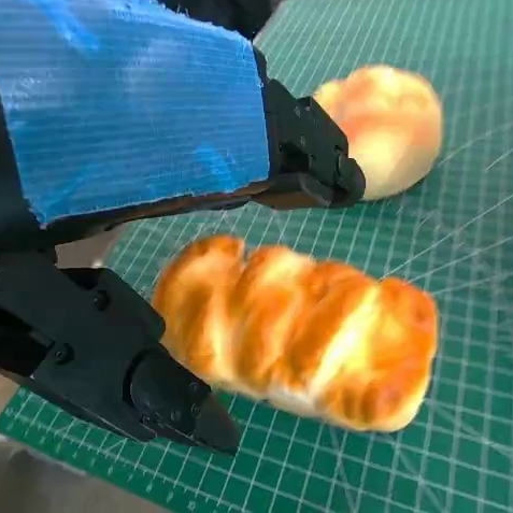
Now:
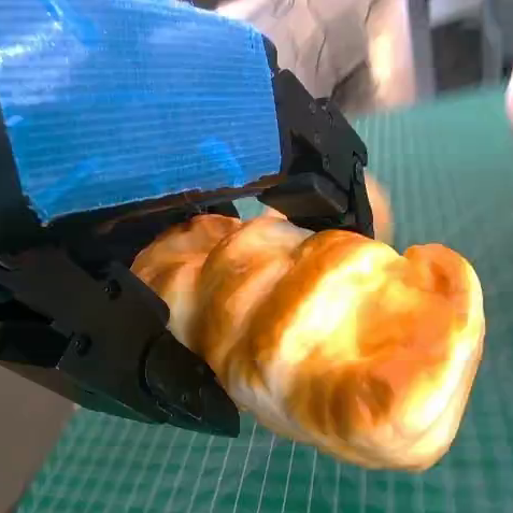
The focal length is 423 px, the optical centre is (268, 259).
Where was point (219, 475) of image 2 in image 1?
hidden
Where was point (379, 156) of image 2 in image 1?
[445, 44]
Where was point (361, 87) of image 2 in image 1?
out of view
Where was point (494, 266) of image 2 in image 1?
out of view
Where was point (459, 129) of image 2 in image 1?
out of view
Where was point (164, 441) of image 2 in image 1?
hidden
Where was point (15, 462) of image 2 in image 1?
hidden
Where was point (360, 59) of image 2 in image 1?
out of view
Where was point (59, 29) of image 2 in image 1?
moved
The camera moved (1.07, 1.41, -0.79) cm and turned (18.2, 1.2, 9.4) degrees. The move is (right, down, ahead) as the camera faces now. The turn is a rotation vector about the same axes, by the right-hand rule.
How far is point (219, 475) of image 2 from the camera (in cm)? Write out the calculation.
Match in image 1: hidden, so can't triangulate
Estimated depth ~ 17.4 cm
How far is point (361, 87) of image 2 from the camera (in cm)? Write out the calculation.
Match in image 1: out of view, so can't triangulate
Estimated depth ~ 243.3 cm
